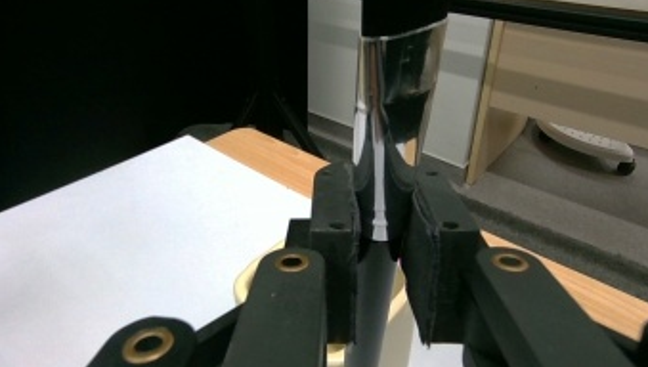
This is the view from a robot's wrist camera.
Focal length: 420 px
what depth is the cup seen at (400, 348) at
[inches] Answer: I'd estimate 9.0 in.
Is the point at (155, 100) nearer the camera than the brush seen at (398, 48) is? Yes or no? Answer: No
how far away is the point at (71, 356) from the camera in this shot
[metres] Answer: It's 0.310 m away.
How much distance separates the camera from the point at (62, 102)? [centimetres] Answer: The point at (62, 102) sits about 101.9 cm away.
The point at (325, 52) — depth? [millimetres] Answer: It's roughly 1680 mm from the lens.
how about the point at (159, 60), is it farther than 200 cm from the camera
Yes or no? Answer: No
